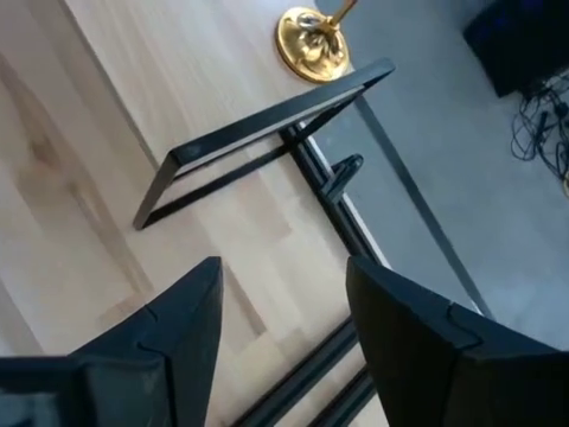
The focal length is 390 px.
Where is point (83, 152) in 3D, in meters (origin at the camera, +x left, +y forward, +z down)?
(0.189, 0.348, -0.057)

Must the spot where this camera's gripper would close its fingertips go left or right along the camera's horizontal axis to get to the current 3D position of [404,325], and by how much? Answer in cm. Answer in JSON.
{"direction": "right", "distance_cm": 2.1}

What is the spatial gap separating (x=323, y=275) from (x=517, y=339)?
38.0 cm

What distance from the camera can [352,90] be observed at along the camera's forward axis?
292 mm

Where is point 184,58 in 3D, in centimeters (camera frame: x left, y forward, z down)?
(6.8, 25.5, -10.5)

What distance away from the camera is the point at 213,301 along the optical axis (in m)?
0.09

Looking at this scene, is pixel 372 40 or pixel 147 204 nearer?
pixel 147 204

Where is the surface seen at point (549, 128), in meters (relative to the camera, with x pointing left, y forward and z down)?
(-1.613, 2.457, -0.518)

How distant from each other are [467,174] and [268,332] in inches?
73.72

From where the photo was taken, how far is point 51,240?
1.042ft

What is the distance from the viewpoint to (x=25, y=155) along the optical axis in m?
0.32

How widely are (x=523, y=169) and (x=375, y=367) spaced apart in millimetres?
2528

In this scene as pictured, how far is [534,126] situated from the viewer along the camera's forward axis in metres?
2.40

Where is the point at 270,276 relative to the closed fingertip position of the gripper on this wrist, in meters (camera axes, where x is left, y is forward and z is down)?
(0.018, 0.300, 0.049)

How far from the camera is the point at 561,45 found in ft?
6.57

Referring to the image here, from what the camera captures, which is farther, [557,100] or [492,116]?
[557,100]

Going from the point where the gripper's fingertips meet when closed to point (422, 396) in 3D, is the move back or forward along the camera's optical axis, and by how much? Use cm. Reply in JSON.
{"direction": "back", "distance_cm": 3.8}

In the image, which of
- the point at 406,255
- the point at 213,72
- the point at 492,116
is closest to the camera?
the point at 213,72

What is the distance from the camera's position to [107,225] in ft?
1.12

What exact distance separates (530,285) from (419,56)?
4.227 ft

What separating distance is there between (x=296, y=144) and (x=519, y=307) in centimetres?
191.7

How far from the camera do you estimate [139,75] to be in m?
0.24

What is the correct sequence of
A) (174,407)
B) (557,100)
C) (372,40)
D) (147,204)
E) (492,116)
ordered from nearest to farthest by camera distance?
(174,407) < (147,204) < (372,40) < (492,116) < (557,100)

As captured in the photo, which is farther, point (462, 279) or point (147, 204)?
point (462, 279)

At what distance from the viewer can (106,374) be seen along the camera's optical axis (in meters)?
0.04

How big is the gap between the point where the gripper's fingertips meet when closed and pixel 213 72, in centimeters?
20.0

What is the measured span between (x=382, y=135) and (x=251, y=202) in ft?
4.83
